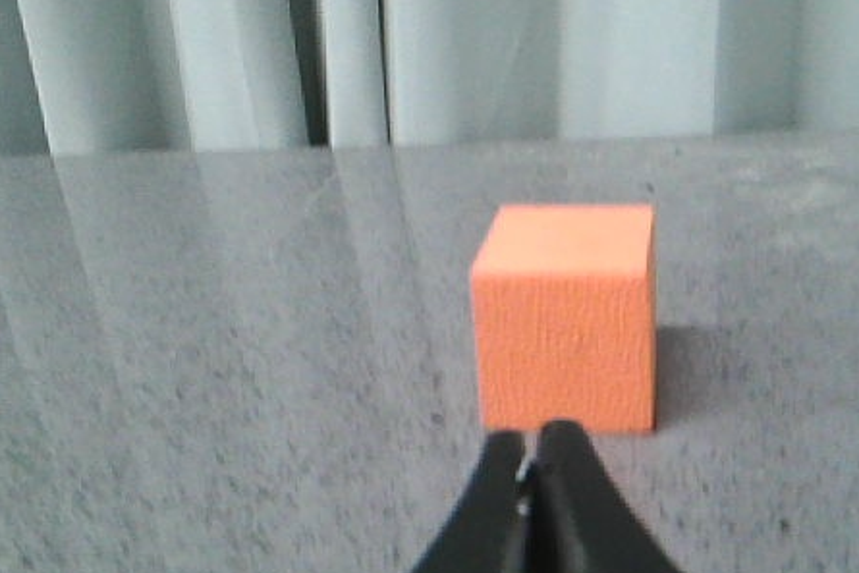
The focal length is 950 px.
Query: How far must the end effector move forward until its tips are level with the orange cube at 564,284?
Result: About 0.186 m along the axis.
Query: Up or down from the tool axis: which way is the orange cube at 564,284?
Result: Move the gripper down.
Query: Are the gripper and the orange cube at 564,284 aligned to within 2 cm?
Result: No
